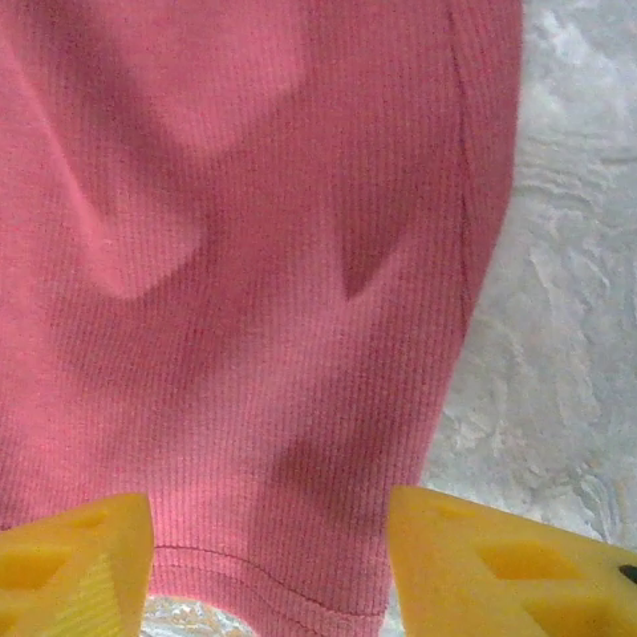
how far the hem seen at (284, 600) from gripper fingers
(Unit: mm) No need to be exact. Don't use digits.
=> Forty-three millimetres.
